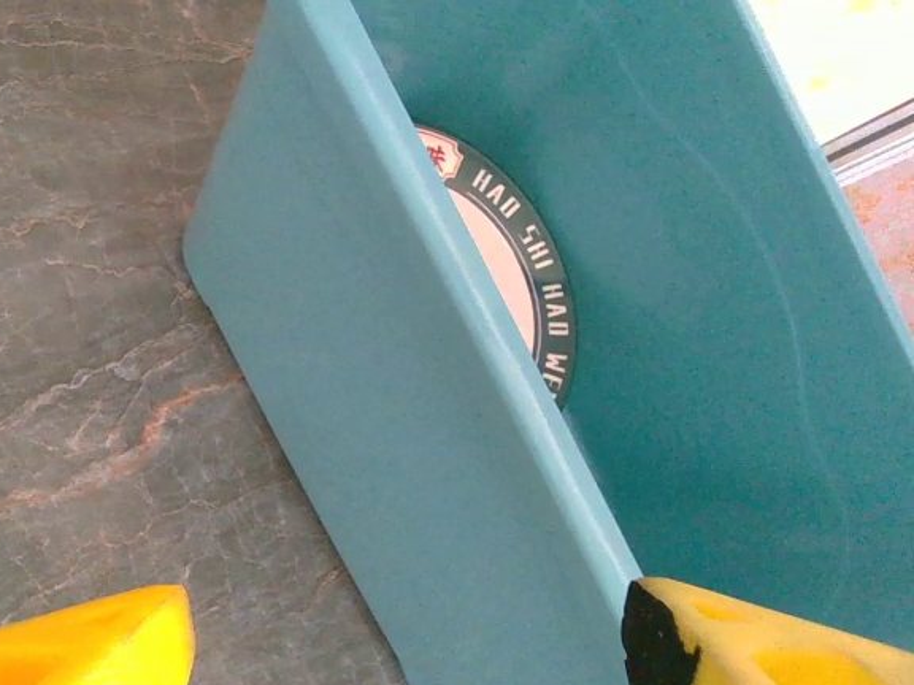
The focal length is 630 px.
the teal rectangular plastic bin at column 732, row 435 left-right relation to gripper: right
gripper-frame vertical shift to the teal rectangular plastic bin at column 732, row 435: 0.10 m down
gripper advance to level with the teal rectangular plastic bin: 0.22 m
